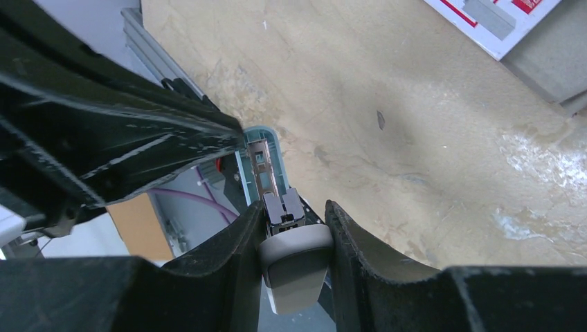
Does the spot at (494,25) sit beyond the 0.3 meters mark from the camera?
No
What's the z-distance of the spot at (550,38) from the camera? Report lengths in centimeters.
14.1 centimeters
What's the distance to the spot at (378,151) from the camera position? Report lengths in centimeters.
24.2 centimeters
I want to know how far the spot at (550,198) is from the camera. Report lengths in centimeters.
16.8 centimeters
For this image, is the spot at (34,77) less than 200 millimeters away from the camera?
Yes
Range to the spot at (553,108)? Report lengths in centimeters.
15.3 centimeters
